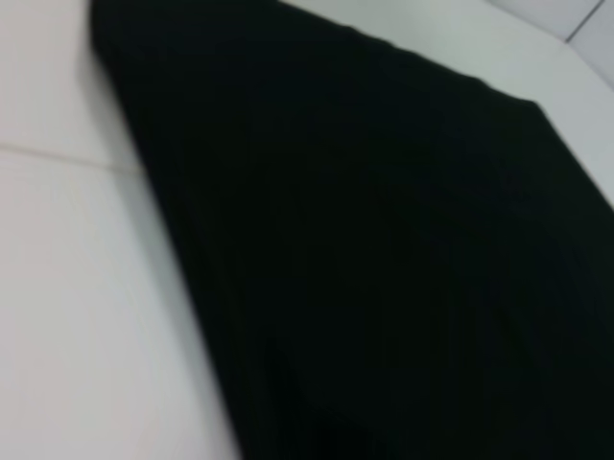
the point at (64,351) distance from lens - 8.6 inches.
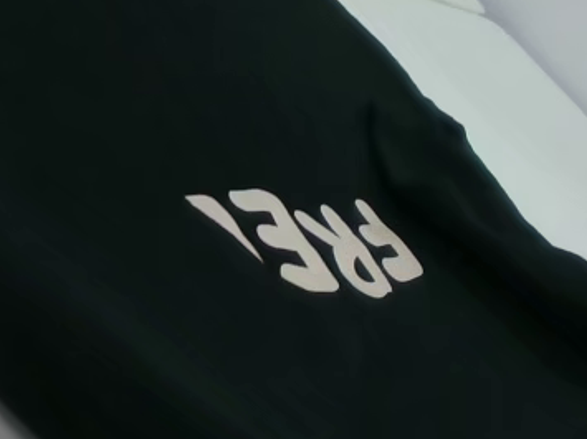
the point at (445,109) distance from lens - 27.1 inches.
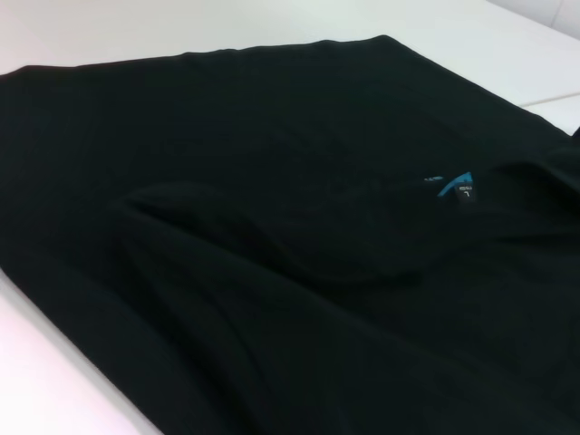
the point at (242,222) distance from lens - 13.1 inches.
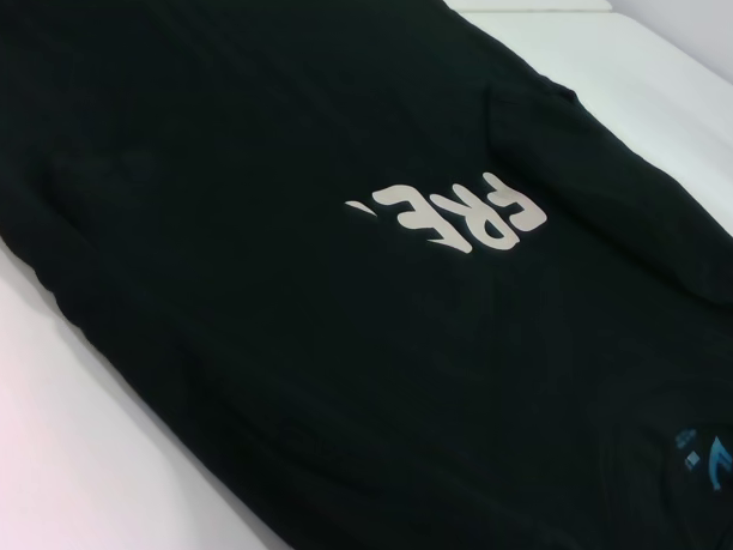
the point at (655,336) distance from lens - 15.0 inches.
